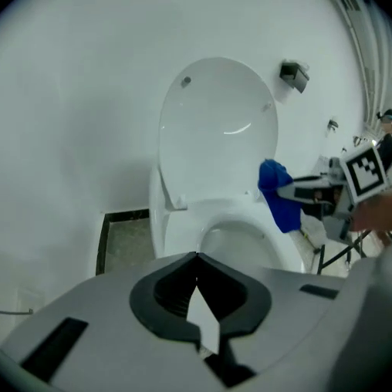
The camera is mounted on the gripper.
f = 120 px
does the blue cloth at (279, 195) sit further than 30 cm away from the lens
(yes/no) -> no
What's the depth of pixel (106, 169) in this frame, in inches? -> 19.2 in
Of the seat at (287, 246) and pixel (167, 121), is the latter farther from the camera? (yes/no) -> no
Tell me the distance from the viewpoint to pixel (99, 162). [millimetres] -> 451 mm
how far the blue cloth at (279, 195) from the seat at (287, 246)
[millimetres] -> 200 mm
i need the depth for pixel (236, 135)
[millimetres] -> 301 mm
